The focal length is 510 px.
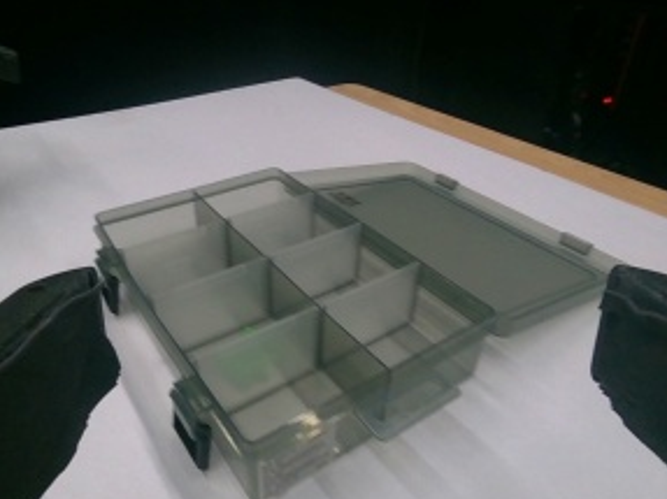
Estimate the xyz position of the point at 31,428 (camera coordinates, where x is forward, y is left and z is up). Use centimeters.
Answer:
(6.4, 4.0, -2.4)

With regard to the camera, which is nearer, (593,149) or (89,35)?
(89,35)

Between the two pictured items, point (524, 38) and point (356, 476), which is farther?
point (524, 38)

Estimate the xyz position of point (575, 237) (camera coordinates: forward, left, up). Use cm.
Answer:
(35.2, -16.3, 0.8)

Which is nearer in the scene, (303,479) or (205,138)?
(303,479)

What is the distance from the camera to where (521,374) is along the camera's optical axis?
0.849 ft

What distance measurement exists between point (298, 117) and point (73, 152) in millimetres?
248

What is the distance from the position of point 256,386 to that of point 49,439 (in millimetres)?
169

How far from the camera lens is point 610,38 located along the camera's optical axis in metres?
1.490

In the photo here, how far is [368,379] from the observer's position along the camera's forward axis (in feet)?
0.627

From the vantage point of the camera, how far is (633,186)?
1.526ft

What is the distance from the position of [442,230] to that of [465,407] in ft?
0.488

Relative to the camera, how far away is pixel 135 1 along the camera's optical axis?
2.391ft

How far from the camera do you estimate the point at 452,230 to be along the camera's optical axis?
0.361 metres

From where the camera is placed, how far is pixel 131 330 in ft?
0.895

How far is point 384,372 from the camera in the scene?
0.194 metres

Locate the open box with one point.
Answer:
(289,309)
